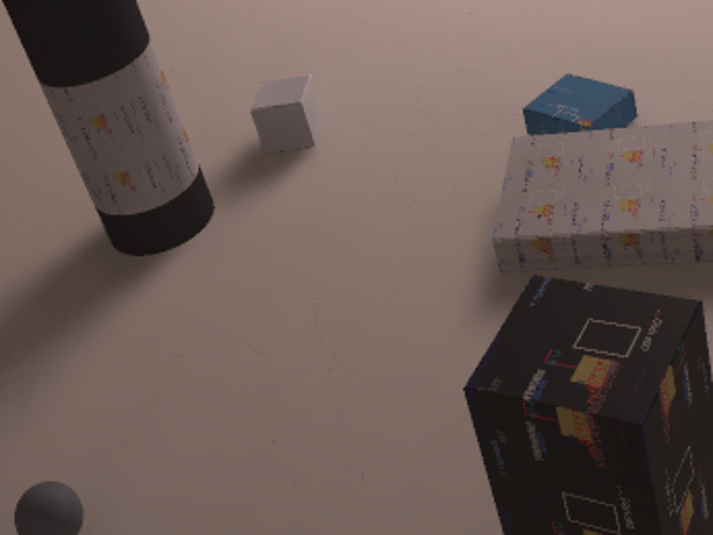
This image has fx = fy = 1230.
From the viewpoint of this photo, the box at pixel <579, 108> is 91.4 centimetres away.
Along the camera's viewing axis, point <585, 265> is 81.0 centimetres out.
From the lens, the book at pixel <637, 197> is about 81.0 centimetres away.
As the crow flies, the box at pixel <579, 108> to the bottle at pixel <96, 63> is 35.4 centimetres.
